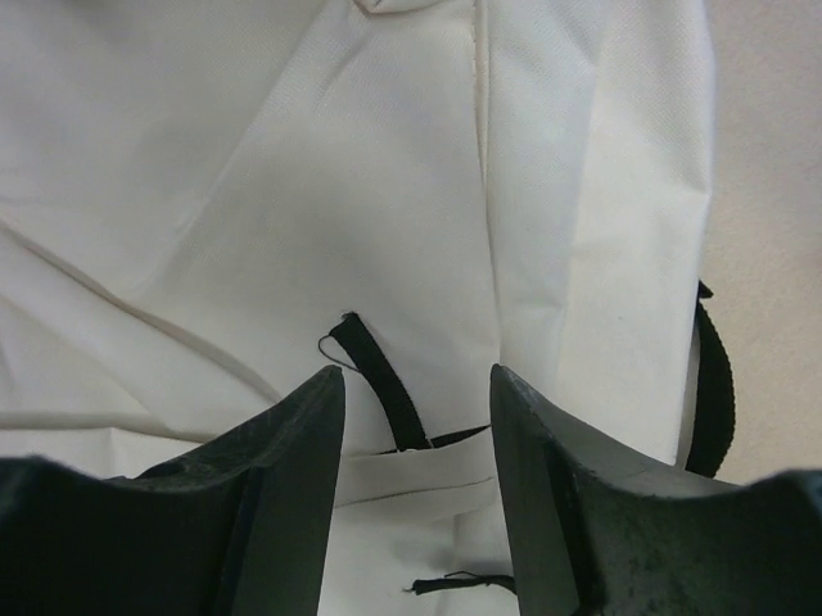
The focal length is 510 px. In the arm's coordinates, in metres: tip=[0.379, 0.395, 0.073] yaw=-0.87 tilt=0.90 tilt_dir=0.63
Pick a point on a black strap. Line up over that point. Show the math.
Black strap: pixel (352, 334)
Where the gripper would land: (409, 367)
Error right in the image ~ -0.020 m
Error up in the image ~ 0.012 m
Image right, in the arm's axes = (cos(yaw), sin(yaw)) = (cos(-0.87), sin(-0.87)) = (0.645, -0.764)
Image up, in the arm's axes = (-sin(yaw), cos(yaw)) = (0.764, 0.645)
Move = error right * image right + error up * image up = -0.020 * (0.645, -0.764) + 0.012 * (0.764, 0.645) = (-0.004, 0.023) m
Target = tip + move = (0.379, 0.395) + (-0.004, 0.023) = (0.375, 0.418) m
Length of the move = sqrt((-0.004)**2 + 0.023**2) = 0.023 m
Already lined up (within 0.02 m)? 0.023 >= 0.02, so no
